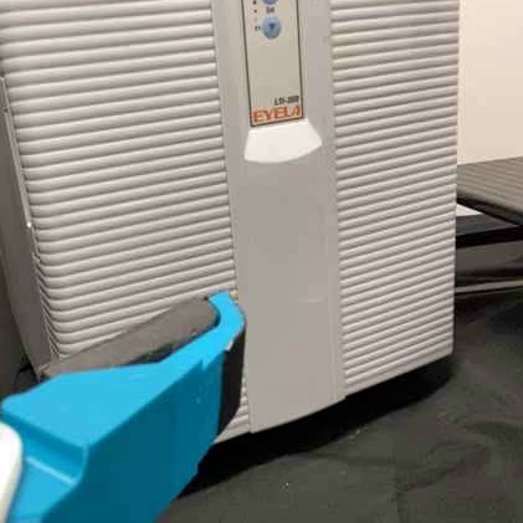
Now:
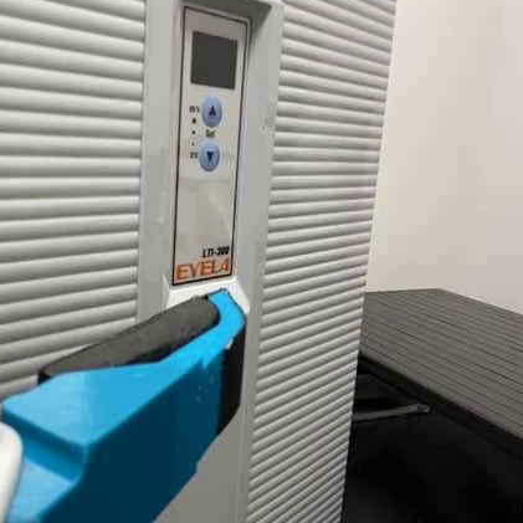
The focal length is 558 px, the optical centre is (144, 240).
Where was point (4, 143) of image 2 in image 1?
[117, 38]
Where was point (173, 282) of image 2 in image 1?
[251, 124]
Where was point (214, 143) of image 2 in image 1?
[274, 16]
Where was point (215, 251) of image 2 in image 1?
[285, 100]
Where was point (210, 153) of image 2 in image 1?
[272, 24]
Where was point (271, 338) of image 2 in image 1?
[350, 168]
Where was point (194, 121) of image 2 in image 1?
[254, 2]
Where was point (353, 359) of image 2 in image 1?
[449, 191]
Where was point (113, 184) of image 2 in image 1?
[194, 56]
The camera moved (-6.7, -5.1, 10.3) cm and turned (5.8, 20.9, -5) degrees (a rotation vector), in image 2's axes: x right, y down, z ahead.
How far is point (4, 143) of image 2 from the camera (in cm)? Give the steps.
Same point in image 1: (117, 38)
Lens distortion: small
Corrected for the turn = (117, 38) rotated by (-5.8, -20.9, 5) degrees = (-79, 76)
Disparity in x = -79 - 4 = -83 px
Pixels from centre = -79 - 144 = -223 px
Depth = (focal length * move right - pixels from centre * move ahead) / disparity = (558 * (-6.7) - (-223) * 10.3) / (-83) = (-3738.6 - (-2296.9)) / (-83) = -1441.7 / (-83) = 17.4 cm
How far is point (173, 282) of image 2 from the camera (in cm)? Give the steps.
Same point in image 1: (251, 124)
Lens distortion: small
Corrected for the turn = (251, 124) rotated by (-5.8, -20.9, 5) degrees = (52, 184)
Disparity in x = 52 - 173 = -121 px
Pixels from centre = 52 - 144 = -92 px
Depth = (focal length * move right - pixels from centre * move ahead) / disparity = (558 * (-6.7) - (-92) * 10.3) / (-121) = (-3738.6 - (-947.6)) / (-121) = -2791 / (-121) = 23.1 cm
